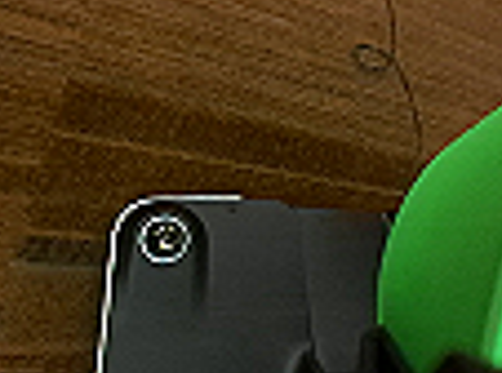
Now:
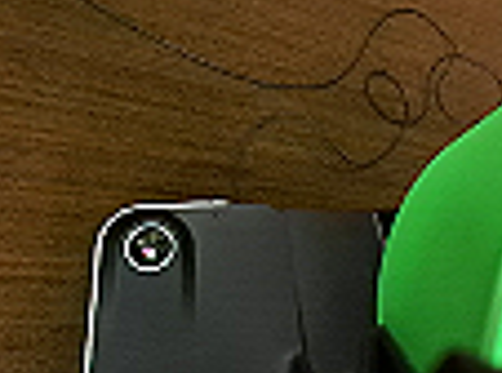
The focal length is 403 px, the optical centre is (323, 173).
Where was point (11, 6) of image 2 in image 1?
out of view
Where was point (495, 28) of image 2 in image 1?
out of view
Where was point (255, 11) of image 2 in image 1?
out of view
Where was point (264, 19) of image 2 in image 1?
out of view
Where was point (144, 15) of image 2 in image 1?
out of view
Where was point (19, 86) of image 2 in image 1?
out of view
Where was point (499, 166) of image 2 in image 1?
on the gripper
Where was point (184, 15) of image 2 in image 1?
out of view
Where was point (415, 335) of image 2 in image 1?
on the gripper
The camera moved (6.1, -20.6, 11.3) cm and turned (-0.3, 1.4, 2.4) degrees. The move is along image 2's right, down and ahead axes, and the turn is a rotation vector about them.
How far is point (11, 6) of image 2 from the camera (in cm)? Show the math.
Same point in image 1: out of view, so can't triangulate
Estimated depth ~ 74.0 cm
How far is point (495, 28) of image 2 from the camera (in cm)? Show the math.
Same point in image 1: out of view, so can't triangulate
Estimated depth ~ 146.7 cm
